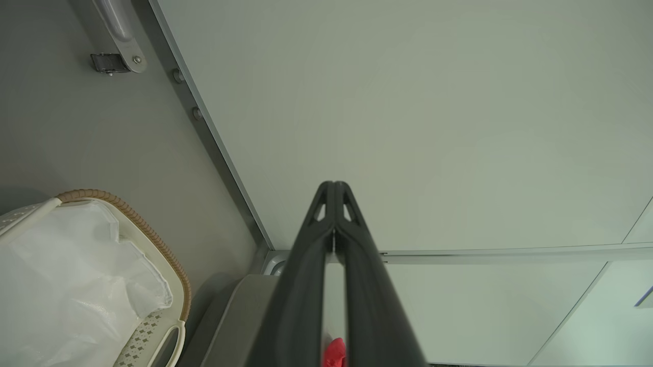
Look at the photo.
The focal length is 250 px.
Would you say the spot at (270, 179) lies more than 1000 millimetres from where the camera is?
no

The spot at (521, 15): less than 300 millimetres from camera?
no

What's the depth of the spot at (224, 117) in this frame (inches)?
Depth: 24.6 inches.

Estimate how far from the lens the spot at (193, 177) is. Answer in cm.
Roughly 66.1 centimetres from the viewpoint.

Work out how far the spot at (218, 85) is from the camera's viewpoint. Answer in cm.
Close to 57.7 centimetres.

